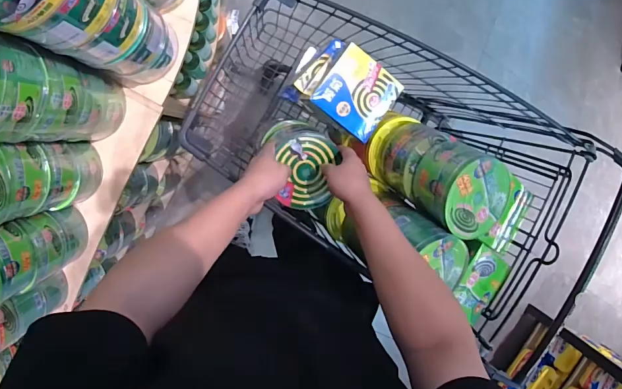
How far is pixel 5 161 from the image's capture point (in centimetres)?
40.5

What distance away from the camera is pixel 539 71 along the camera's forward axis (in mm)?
1439

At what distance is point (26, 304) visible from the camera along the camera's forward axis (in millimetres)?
592

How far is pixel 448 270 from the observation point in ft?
2.030

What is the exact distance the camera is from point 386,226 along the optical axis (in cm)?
53.1

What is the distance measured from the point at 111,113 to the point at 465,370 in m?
0.671

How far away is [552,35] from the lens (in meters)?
1.426

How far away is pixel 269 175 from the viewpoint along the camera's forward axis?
57.2 cm

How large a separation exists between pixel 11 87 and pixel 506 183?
2.275 feet

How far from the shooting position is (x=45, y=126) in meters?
0.433

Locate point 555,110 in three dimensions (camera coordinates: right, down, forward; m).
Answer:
(1.009, -0.307, 1.401)

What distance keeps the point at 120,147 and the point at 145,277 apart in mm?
416

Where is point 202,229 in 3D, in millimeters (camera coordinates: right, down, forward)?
(-130, 43, 477)

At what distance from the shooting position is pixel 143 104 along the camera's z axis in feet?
2.326

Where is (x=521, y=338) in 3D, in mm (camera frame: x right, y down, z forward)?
(930, 630, 1508)
